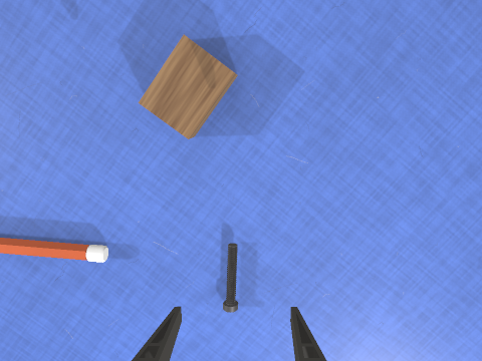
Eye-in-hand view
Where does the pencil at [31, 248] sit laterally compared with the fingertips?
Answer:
12.5 centimetres to the left
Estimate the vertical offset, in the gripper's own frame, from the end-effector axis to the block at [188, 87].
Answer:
9.7 centimetres up
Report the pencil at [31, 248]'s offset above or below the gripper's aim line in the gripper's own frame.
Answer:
0.4 centimetres up
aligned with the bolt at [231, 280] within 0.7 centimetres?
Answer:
No
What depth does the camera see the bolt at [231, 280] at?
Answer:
23.9 centimetres
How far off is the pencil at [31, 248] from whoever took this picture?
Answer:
23.5 centimetres
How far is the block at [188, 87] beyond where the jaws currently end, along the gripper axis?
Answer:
5.6 centimetres
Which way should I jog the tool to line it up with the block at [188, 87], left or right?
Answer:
Left
